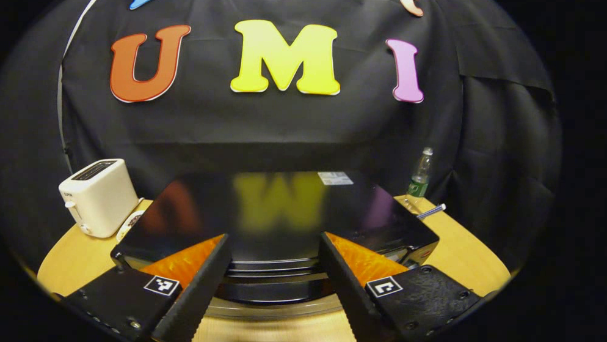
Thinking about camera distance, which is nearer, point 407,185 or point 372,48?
point 372,48

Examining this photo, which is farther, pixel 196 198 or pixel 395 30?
pixel 395 30

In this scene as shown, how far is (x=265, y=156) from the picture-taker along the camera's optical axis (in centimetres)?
54.1

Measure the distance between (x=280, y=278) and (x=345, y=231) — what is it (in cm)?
7.4

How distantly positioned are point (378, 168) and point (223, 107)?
0.547m

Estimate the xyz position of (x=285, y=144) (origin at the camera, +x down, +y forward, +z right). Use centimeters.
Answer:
(-8.4, 54.3, -5.0)

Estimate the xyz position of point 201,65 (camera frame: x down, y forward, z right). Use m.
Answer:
(-0.333, 0.414, -0.278)

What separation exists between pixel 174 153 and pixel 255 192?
40.8 cm

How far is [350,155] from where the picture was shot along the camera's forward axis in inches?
23.76

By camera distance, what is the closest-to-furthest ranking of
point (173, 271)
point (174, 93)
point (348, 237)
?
point (173, 271), point (348, 237), point (174, 93)

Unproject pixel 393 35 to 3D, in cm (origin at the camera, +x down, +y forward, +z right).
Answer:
(-54.3, 49.1, 35.6)

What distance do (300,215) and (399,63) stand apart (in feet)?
2.210

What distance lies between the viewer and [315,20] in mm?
435

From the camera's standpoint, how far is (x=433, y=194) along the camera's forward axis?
0.782 meters

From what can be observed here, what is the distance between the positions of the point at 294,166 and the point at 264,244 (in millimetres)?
431

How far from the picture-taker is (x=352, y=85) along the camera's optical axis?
0.528 meters

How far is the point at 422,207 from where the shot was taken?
0.504m

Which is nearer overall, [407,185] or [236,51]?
[236,51]

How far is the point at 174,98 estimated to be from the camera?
1.384 ft

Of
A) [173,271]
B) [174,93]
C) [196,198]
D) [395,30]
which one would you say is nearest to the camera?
[173,271]

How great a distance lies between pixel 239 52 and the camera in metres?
0.430

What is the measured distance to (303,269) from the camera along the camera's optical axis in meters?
0.129

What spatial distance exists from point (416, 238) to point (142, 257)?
23.7 cm
